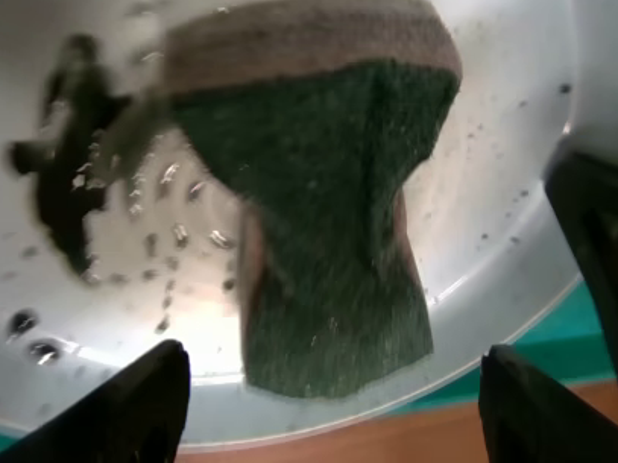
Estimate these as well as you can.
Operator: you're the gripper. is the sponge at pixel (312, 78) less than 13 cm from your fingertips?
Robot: yes
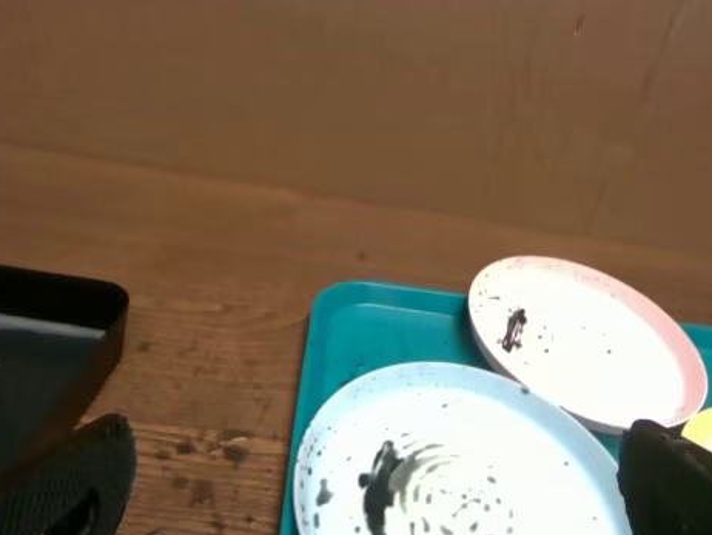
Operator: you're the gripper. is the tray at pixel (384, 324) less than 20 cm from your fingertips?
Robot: no
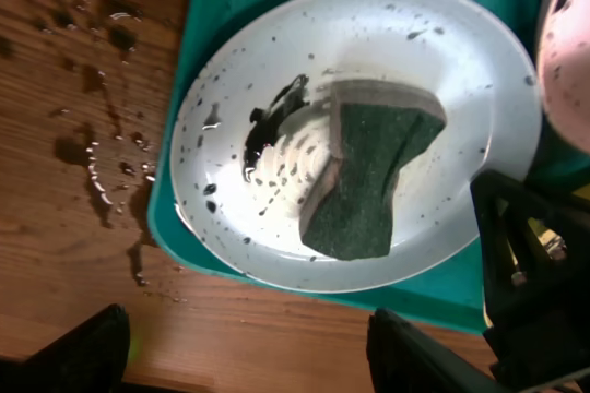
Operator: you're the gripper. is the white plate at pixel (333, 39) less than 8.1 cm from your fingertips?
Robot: no
